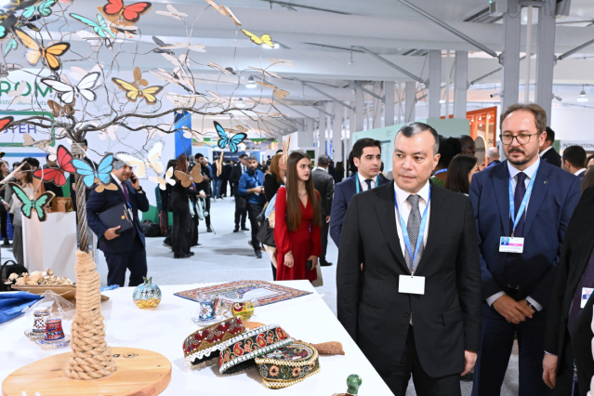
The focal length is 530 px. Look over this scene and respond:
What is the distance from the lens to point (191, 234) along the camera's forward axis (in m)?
7.74

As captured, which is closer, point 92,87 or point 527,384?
point 92,87

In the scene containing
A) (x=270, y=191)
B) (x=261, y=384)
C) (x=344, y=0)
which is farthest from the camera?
(x=344, y=0)

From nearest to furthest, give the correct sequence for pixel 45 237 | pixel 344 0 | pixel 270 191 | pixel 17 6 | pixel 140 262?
pixel 17 6 < pixel 140 262 < pixel 45 237 < pixel 270 191 < pixel 344 0

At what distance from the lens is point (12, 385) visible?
1.43 m

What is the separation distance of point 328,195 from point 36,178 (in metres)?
4.35

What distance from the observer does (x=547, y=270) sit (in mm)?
2187

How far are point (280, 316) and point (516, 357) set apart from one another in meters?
2.37

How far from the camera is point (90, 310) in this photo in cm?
143

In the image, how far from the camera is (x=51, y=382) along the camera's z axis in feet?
4.70

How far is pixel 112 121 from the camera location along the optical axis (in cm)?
133

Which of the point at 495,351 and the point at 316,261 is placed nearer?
the point at 495,351

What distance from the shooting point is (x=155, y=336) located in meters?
1.93

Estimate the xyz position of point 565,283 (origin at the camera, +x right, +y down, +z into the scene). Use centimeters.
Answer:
(96, 31, 184)

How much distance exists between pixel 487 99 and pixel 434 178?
1629cm

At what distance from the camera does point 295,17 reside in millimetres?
8007

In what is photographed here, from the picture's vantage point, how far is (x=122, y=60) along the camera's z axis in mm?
10497

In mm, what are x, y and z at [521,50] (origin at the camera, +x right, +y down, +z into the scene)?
(3995, -2608, 9412)

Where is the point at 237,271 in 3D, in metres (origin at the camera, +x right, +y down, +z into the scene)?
(-0.71, 0.89, 6.44)

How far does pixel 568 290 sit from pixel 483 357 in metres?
0.73

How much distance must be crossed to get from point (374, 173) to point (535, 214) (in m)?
1.56

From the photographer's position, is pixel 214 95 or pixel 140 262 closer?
pixel 214 95

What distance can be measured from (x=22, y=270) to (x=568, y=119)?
13.2m
